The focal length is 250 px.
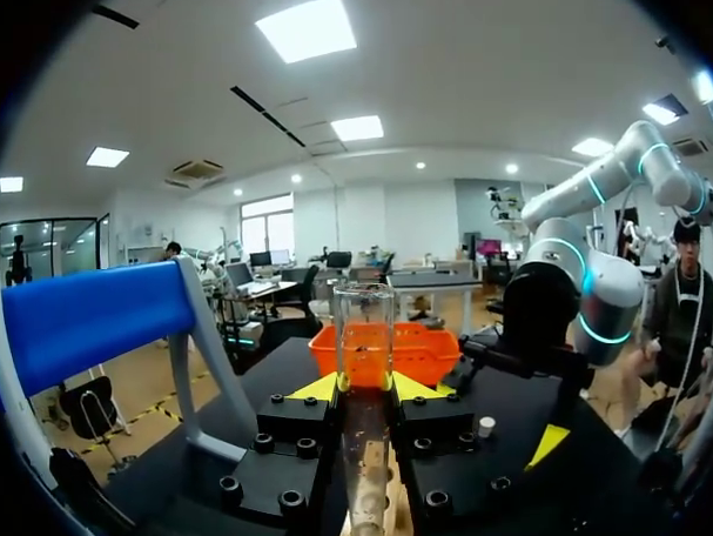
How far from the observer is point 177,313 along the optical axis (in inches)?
7.42

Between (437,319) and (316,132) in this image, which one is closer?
(437,319)

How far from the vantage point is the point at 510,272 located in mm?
3719

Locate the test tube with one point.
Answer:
(364, 327)

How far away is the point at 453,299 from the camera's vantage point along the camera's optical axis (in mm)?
4371

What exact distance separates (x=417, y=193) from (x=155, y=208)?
5318mm

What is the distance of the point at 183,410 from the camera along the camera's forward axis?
239 mm

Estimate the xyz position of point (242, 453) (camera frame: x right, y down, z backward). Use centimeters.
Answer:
(-15.4, 24.1, -23.7)

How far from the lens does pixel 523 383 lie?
0.367 metres

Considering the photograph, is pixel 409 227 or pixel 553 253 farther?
pixel 409 227

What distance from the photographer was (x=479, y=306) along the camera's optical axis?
3805 millimetres

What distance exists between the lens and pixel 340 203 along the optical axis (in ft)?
17.242

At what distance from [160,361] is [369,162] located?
4.293m

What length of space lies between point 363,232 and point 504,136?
131.92 inches

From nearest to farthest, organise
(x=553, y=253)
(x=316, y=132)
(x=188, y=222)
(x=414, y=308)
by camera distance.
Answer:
(x=553, y=253) < (x=316, y=132) < (x=414, y=308) < (x=188, y=222)

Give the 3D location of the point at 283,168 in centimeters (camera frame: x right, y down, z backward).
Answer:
(-124.8, -170.9, -392.0)

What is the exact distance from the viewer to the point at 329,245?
210.41 inches

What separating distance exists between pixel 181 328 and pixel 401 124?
3399 millimetres
